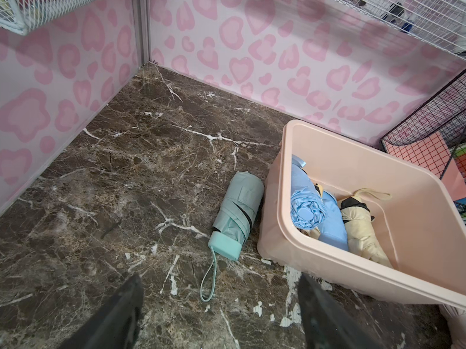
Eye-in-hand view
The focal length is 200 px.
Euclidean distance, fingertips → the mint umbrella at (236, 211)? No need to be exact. about 25 centimeters
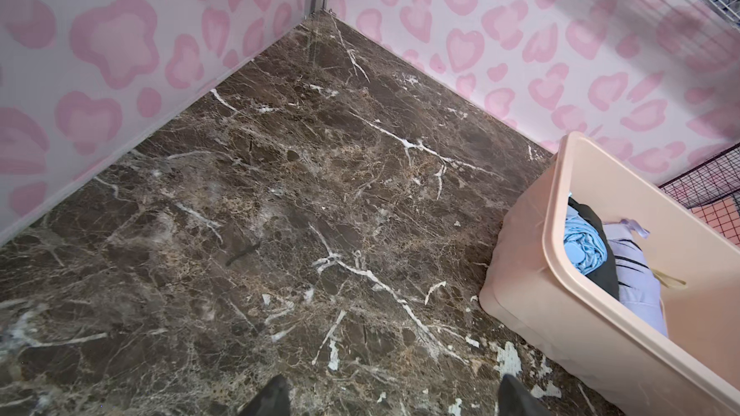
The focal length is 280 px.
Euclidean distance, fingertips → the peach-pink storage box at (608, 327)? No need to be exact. about 24 centimeters
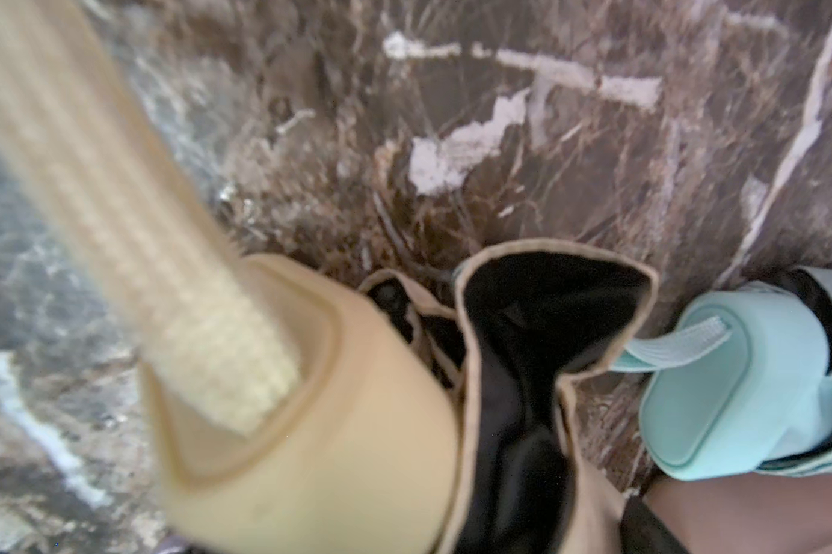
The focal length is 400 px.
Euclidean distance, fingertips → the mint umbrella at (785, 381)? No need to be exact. about 8 centimeters
